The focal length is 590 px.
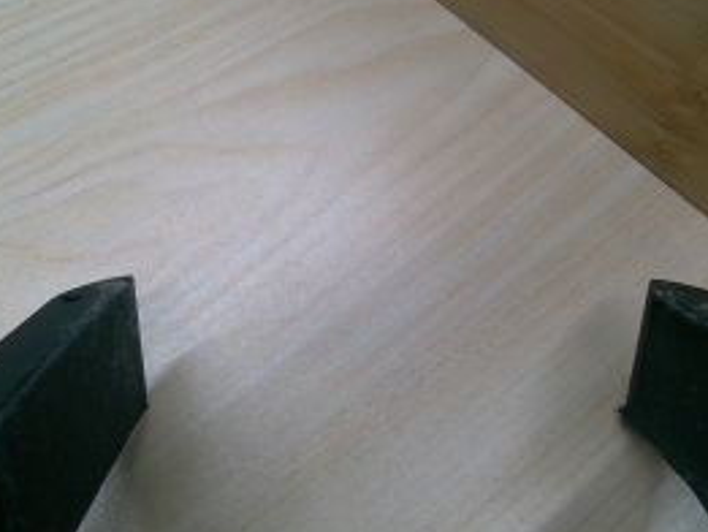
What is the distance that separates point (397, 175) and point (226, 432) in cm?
6.2

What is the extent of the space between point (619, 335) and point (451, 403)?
0.034 m

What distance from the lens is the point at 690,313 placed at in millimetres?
79

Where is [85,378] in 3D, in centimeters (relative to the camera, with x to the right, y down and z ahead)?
(-3.4, 1.4, 7.3)

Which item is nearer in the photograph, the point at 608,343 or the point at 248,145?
the point at 608,343

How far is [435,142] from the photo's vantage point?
0.419ft

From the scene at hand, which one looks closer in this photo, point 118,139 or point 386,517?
point 386,517

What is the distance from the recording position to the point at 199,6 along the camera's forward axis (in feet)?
0.488

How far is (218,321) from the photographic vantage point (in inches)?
4.23

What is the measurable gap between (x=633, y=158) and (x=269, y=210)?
0.253 ft

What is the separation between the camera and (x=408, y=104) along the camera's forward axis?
0.133m

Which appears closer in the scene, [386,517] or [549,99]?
[386,517]

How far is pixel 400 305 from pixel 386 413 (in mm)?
21

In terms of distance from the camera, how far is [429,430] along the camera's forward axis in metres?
0.098

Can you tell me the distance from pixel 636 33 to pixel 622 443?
74mm

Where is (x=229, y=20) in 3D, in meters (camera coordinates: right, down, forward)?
(-0.031, -0.061, 0.146)

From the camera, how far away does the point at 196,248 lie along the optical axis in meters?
0.115

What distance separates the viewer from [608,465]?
0.314 ft

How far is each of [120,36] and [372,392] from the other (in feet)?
0.351

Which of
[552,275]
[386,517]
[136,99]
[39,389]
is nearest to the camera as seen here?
[39,389]

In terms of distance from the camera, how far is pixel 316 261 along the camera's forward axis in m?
0.114

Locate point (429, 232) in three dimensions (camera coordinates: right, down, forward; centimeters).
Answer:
(1.5, -0.7, 11.7)

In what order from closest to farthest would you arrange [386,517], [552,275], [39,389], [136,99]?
1. [39,389]
2. [386,517]
3. [552,275]
4. [136,99]
